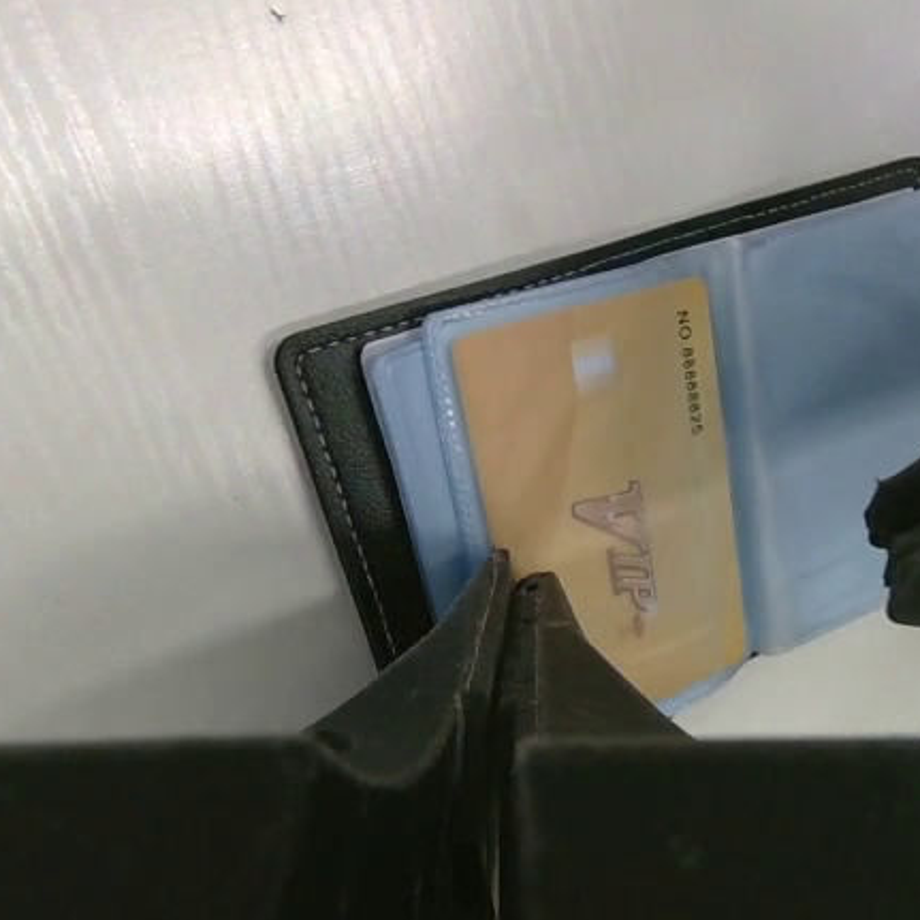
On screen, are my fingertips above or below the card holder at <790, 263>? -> Below
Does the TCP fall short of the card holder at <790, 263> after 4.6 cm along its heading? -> Yes
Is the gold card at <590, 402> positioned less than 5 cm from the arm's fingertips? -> Yes
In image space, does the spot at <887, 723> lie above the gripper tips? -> No
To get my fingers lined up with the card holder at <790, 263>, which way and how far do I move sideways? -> Right by 5.4 cm
